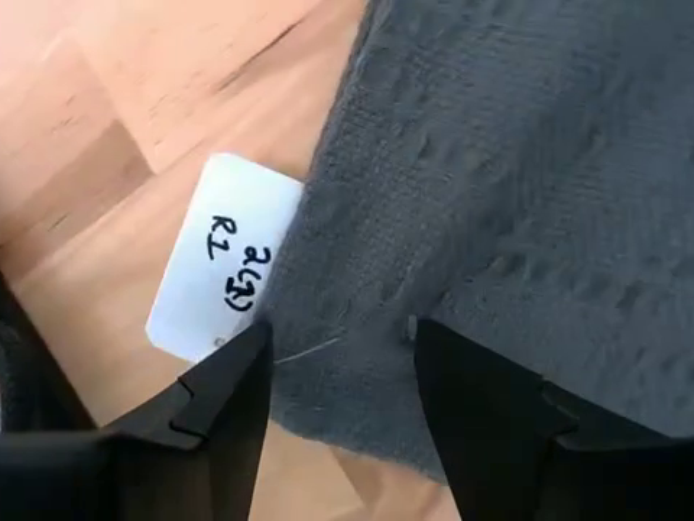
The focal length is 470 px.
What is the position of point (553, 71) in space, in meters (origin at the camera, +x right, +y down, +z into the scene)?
(0.043, -0.040, 0.102)

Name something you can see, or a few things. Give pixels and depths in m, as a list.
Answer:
- white tag (219, 261): 0.122 m

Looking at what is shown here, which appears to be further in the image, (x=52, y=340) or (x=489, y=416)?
(x=52, y=340)

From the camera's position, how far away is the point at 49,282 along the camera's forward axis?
137mm

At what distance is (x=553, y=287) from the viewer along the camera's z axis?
0.364 feet

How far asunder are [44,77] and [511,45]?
4.76 inches

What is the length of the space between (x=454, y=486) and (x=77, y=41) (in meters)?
0.140

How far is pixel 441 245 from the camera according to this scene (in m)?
0.111

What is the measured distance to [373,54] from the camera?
0.348 feet

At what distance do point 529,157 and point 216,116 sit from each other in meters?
0.075

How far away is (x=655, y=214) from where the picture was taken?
0.106m

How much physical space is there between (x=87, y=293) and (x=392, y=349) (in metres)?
0.092

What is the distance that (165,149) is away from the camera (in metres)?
0.121

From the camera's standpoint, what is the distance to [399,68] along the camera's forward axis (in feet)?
0.349

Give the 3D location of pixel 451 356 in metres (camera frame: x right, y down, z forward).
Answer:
(0.019, 0.018, 0.087)

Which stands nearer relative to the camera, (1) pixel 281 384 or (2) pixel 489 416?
(2) pixel 489 416

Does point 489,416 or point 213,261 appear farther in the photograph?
point 213,261

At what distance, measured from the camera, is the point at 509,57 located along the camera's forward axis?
0.338ft
